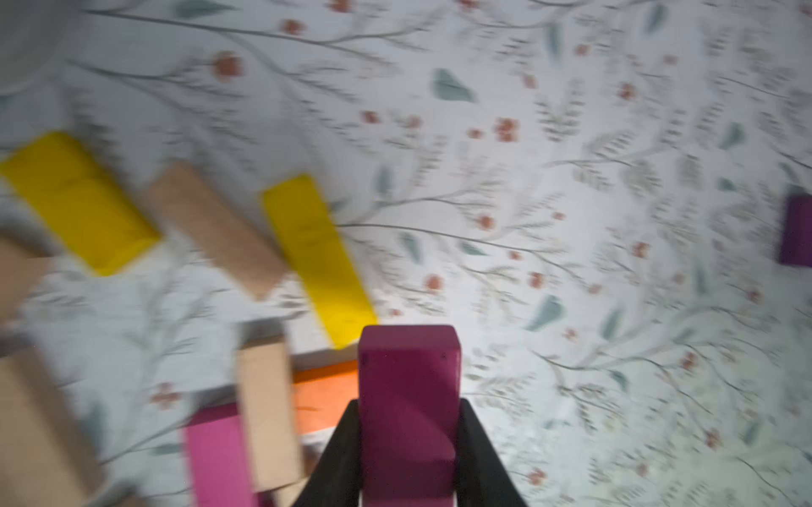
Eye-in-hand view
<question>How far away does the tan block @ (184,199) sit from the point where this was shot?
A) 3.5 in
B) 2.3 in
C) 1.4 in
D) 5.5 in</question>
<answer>D</answer>
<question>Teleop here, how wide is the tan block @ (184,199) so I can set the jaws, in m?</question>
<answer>0.023 m</answer>
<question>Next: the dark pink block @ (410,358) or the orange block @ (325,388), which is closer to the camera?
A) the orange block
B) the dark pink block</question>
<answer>B</answer>
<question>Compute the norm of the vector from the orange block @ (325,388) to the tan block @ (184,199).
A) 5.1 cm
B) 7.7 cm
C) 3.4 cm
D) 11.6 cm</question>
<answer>D</answer>
